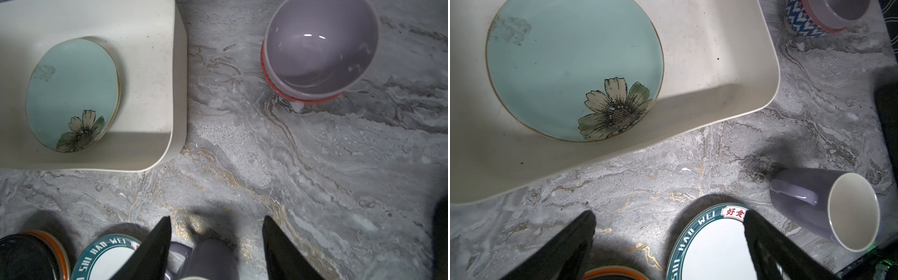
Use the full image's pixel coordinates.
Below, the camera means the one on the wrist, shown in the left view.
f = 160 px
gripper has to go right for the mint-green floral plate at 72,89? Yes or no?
no
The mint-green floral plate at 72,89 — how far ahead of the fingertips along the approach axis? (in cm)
25.7
